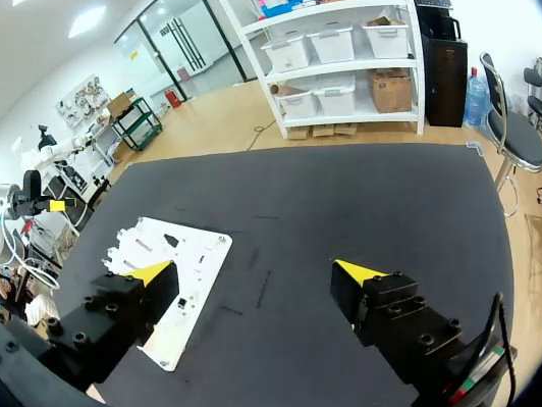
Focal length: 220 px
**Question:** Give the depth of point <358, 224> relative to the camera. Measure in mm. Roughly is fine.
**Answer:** 294

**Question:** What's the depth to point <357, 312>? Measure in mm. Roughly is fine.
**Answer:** 81

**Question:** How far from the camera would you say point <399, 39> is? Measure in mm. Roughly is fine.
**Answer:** 802

